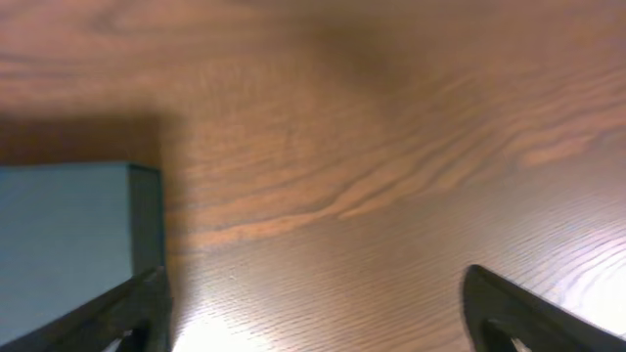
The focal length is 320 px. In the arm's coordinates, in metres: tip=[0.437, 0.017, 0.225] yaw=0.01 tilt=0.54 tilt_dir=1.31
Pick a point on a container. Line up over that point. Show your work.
Container: pixel (64, 245)
Where the gripper would land: (275, 229)
Error right in the picture ≈ -0.149 m
Error up in the picture ≈ -0.005 m
Picture right, in the arm's axes = (cos(yaw), sin(yaw)) = (cos(0.01), sin(0.01)) = (1.000, 0.010)
Picture up, in the arm's axes = (-sin(yaw), cos(yaw)) = (-0.010, 1.000)
Move = error right * picture right + error up * picture up = -0.149 * (1.000, 0.010) + (-0.005) * (-0.010, 1.000) = (-0.149, -0.006) m
New position = tip + move = (0.437, 0.017) + (-0.149, -0.006) = (0.288, 0.011) m
Length of the move = sqrt((-0.149)^2 + (-0.006)^2) = 0.149 m
Lined up to begin with (within 0.02 m)? 0.149 >= 0.02, so no
